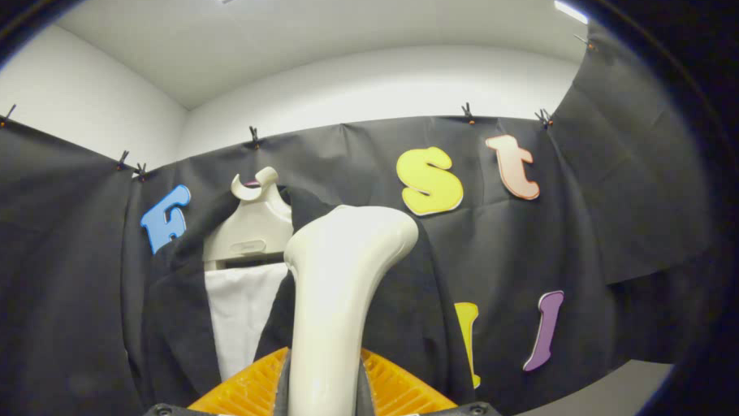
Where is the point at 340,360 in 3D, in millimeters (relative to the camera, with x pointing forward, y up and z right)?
(98, -78, -11)

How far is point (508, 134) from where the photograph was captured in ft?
2.821

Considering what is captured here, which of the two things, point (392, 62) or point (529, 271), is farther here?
point (392, 62)

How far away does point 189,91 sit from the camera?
146.7 centimetres

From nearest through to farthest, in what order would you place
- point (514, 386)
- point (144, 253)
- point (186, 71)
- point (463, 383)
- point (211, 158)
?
point (463, 383), point (514, 386), point (144, 253), point (211, 158), point (186, 71)

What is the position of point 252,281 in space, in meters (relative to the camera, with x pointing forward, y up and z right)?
(0.238, -0.084, -0.118)

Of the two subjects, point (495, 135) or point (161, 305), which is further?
point (495, 135)

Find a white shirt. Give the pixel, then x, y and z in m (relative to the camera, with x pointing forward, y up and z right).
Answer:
(241, 315), at (0.222, -0.124, -0.129)

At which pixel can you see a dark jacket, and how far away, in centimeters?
(182, 315), 20.4 centimeters

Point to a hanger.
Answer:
(253, 229)

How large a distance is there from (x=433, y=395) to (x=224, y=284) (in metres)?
0.245

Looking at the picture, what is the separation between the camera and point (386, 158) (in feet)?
2.760

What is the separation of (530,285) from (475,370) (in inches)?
12.68

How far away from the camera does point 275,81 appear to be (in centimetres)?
152.9

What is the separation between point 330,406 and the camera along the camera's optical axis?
0.077 metres

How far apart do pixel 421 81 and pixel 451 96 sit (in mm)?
222

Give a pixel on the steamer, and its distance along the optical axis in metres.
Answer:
[332, 339], 0.105 metres

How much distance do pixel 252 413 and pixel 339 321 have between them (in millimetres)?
65

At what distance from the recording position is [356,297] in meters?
0.125

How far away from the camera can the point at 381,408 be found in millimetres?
70

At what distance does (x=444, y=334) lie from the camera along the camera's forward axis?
0.752 feet
